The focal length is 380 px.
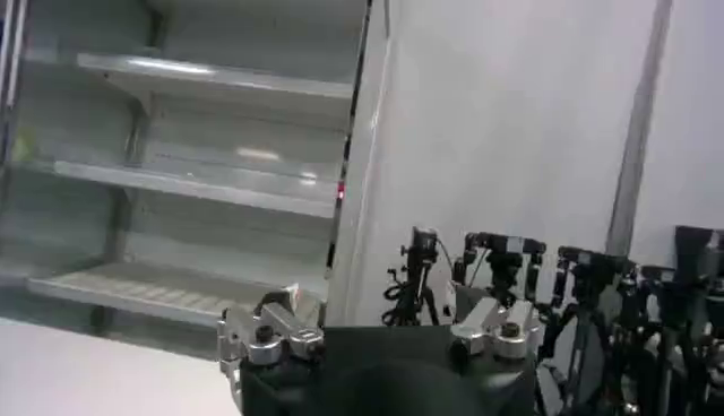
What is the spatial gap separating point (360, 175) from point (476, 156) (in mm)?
514

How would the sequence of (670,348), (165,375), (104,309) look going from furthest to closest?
(104,309), (670,348), (165,375)

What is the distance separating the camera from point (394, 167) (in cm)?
157.5

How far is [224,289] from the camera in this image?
1.34 m

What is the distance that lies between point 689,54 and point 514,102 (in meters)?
0.71

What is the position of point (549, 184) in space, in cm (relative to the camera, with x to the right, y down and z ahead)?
(76.6, -12.7, 156.4)

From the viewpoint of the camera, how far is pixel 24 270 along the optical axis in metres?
1.13

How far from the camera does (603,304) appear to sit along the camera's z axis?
1117 millimetres

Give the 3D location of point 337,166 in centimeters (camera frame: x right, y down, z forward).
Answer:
(-11.1, -18.7, 144.8)

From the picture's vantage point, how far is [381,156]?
61.85 inches

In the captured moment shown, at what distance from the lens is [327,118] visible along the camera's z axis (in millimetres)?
1399

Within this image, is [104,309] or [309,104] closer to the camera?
[309,104]

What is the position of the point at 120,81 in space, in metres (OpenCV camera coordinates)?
(-0.859, -0.465, 1.294)

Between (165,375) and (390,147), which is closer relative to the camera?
(165,375)

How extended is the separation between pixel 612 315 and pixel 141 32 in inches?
74.99

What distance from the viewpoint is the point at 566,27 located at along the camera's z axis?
1.54 metres

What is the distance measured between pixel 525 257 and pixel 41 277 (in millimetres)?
1563

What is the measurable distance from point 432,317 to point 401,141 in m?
0.74

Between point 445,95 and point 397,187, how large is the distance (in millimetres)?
434

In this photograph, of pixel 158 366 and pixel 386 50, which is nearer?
pixel 158 366

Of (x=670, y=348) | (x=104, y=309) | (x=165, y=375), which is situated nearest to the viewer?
(x=165, y=375)

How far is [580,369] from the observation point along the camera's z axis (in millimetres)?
1063

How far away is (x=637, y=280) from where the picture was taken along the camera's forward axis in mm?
1020
